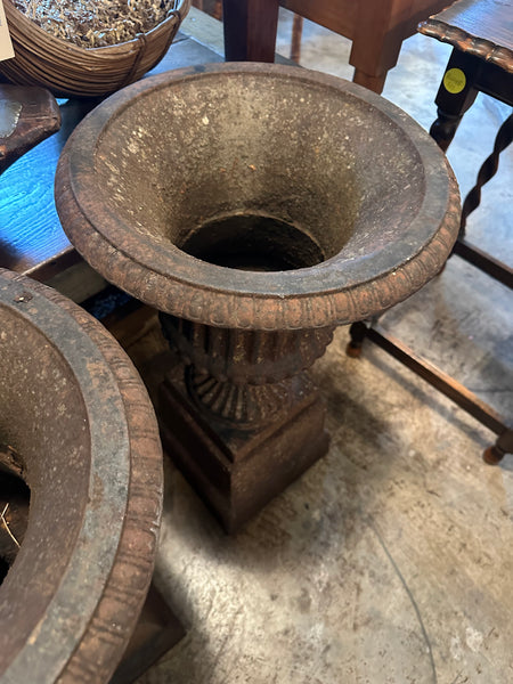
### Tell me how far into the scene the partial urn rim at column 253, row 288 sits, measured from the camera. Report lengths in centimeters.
Around 88.2 centimeters.

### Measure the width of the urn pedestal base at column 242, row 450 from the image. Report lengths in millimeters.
Close to 283 millimeters.

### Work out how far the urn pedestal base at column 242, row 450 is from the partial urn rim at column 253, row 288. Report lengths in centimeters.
Approximately 44.8 centimeters.

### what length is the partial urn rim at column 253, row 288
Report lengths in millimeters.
I'd put the partial urn rim at column 253, row 288 at 476 millimeters.

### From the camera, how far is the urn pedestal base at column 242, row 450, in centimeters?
I'd estimate 125.5 centimeters.

